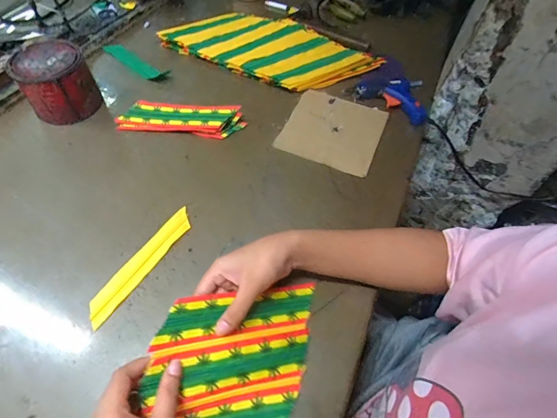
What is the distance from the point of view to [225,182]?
531 mm

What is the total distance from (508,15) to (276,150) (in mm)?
342

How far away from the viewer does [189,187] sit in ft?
1.707

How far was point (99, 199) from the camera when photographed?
0.505 m

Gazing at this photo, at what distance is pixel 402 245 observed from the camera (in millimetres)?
403

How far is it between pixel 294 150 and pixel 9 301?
42.5 centimetres

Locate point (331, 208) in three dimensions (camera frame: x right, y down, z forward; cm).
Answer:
(7.8, 0.0, 50.7)

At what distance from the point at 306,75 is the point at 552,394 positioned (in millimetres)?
563

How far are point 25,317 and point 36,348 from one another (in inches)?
1.64

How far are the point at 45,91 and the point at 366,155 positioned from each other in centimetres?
50.5

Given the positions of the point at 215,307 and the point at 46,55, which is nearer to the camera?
the point at 215,307

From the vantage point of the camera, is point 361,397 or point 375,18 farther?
point 375,18

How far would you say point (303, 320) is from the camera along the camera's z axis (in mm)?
406

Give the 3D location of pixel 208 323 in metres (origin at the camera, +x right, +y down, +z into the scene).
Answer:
(-0.073, 0.119, 0.362)

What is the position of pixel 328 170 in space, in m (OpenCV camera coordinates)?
(0.078, -0.059, 0.539)

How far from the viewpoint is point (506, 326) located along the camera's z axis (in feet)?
0.911

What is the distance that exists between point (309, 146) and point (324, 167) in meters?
0.046

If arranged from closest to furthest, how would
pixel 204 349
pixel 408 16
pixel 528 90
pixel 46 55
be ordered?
1. pixel 204 349
2. pixel 528 90
3. pixel 46 55
4. pixel 408 16

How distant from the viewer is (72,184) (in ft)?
1.680

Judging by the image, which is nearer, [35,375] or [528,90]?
[35,375]

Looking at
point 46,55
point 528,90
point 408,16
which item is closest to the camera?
point 528,90

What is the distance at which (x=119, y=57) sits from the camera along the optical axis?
680 mm

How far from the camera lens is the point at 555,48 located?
42.5 cm
